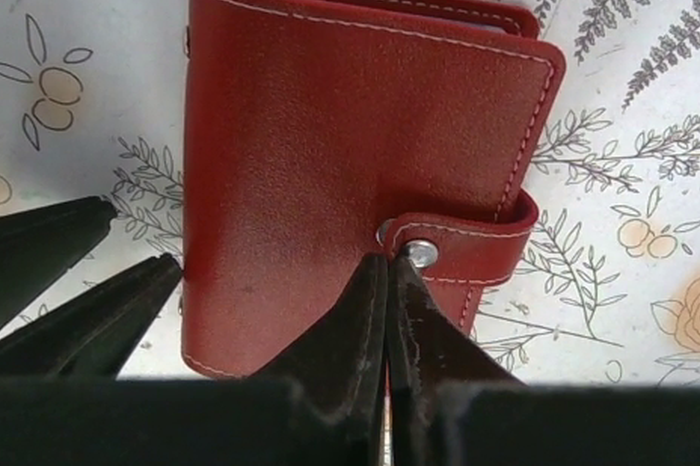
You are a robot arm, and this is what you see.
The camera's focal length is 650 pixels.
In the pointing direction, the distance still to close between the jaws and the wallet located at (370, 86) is 19 mm.
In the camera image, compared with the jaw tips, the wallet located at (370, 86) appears higher.
